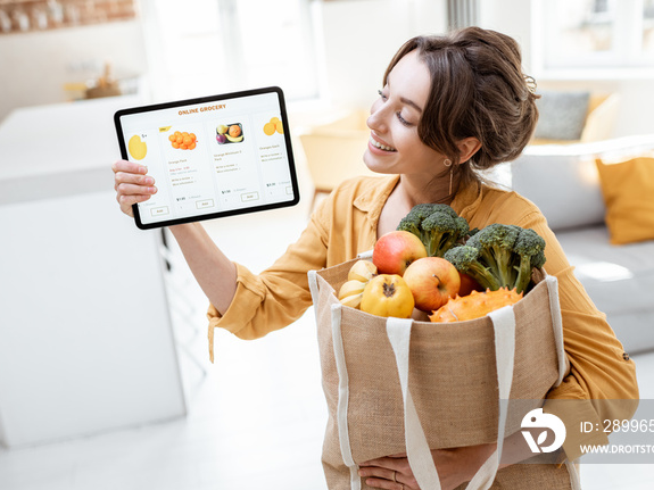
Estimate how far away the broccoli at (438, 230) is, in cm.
93.4
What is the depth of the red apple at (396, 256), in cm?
90.5
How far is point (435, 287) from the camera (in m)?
0.840
